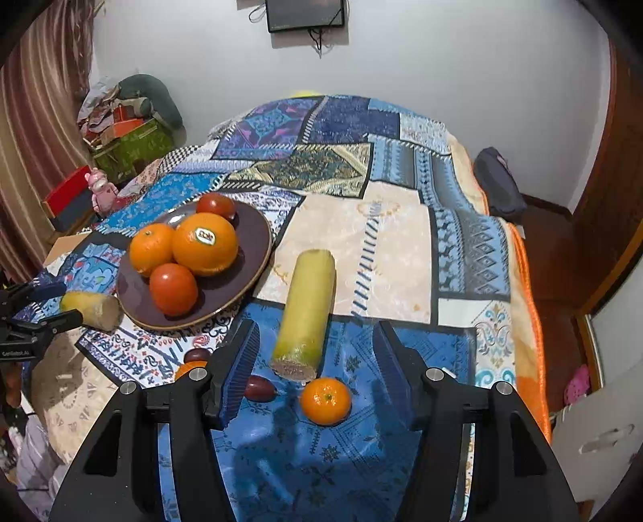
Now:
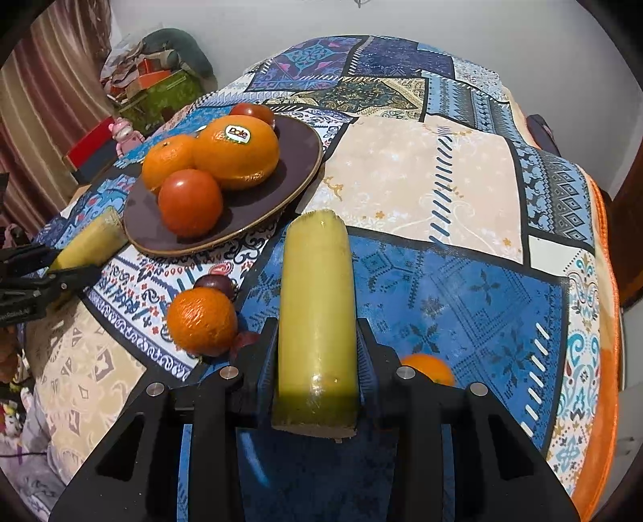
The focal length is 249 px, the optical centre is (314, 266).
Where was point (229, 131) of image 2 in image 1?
[199, 234]
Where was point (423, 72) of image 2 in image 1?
[369, 137]
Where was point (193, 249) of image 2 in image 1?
[179, 327]
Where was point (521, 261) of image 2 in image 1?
[428, 321]
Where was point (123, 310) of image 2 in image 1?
[130, 372]
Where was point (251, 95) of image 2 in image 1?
[216, 163]
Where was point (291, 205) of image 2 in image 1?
[249, 290]
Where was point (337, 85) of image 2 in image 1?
[292, 154]
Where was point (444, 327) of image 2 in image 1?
[361, 378]
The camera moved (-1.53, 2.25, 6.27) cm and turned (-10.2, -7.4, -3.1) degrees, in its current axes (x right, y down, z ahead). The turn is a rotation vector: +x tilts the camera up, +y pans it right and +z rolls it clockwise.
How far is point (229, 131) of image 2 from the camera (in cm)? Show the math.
In image 1: (199, 234)
Lens distortion: too large to triangulate
Estimated depth: about 14.6 cm
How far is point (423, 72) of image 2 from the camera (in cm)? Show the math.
In image 1: (369, 137)
Lens distortion: too large to triangulate
Estimated depth: about 32.0 cm
